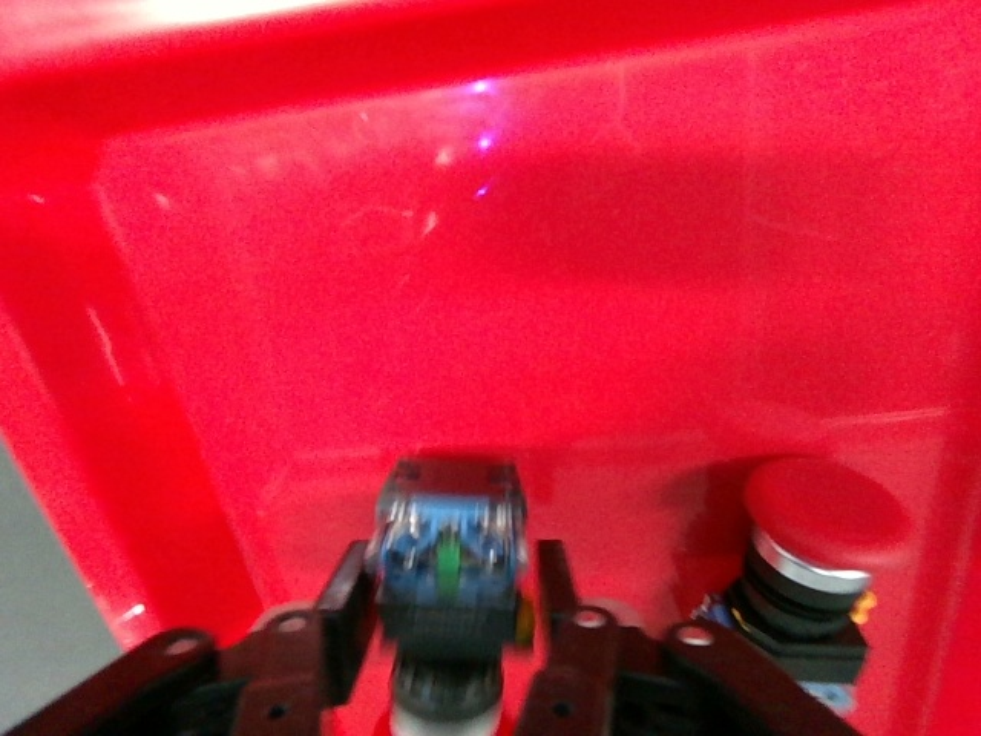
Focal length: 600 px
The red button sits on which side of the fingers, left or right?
Right.
